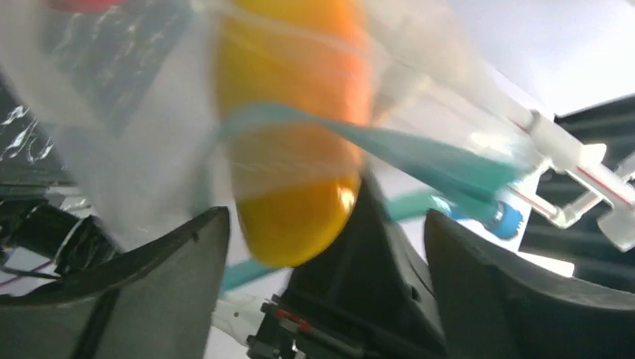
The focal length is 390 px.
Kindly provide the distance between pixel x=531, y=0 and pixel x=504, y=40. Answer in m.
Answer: 0.151 m
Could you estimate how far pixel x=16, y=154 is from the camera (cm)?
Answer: 42.1 cm
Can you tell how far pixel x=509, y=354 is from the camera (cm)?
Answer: 7.6 cm
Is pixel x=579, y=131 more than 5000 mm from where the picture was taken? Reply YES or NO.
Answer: NO
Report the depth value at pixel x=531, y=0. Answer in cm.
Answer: 80.5 cm
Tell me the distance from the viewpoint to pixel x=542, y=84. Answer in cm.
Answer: 104.3 cm
